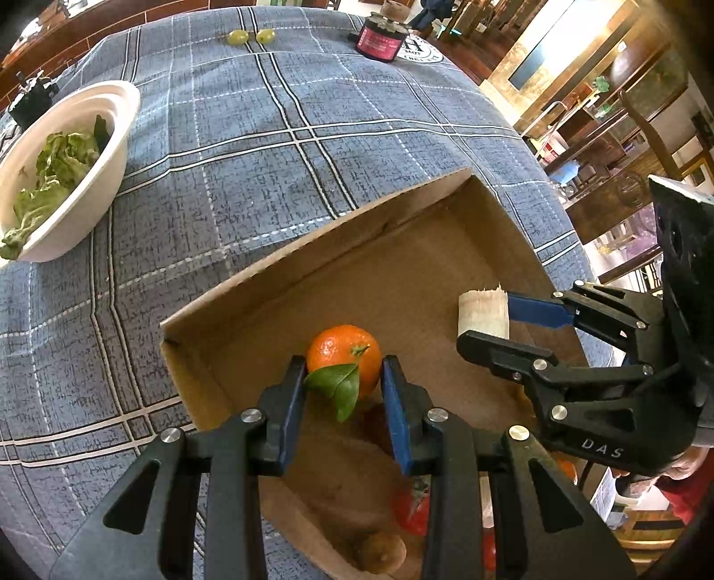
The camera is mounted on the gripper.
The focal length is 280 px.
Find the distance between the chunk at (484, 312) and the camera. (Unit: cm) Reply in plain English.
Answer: The chunk at (484, 312) has a depth from the camera of 13.9 centimetres.
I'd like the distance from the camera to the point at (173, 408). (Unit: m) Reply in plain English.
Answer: From the viewpoint of this photo, the point at (173, 408) is 0.109 metres away.
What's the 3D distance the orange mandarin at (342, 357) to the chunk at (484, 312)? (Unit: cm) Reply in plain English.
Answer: As the crow flies, the orange mandarin at (342, 357) to the chunk at (484, 312) is 8.7 centimetres.
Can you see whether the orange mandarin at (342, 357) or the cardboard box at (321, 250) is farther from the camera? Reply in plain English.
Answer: Between the orange mandarin at (342, 357) and the cardboard box at (321, 250), the more distant from the lens is the cardboard box.
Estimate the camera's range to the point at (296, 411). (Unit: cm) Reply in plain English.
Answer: The point at (296, 411) appears at a camera distance of 8.8 centimetres.
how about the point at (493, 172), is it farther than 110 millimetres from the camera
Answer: yep
